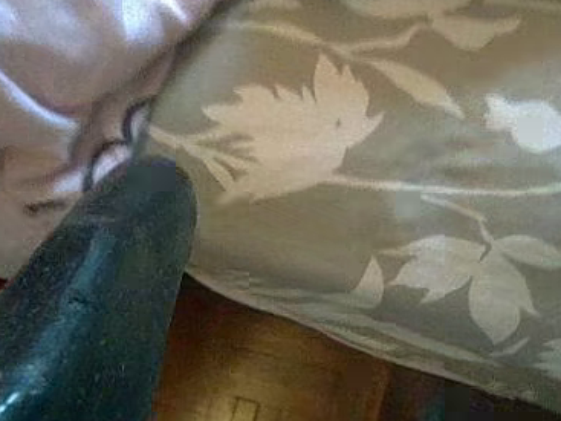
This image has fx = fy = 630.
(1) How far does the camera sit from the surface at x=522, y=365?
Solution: approx. 29.9 cm
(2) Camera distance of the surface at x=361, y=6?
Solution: approx. 27.8 cm
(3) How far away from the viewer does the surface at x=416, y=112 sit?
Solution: approx. 27.2 cm
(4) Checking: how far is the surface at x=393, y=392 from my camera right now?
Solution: approx. 66.8 cm
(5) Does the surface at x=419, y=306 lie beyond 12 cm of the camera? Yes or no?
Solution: yes
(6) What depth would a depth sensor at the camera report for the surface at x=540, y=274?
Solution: approx. 27.6 cm
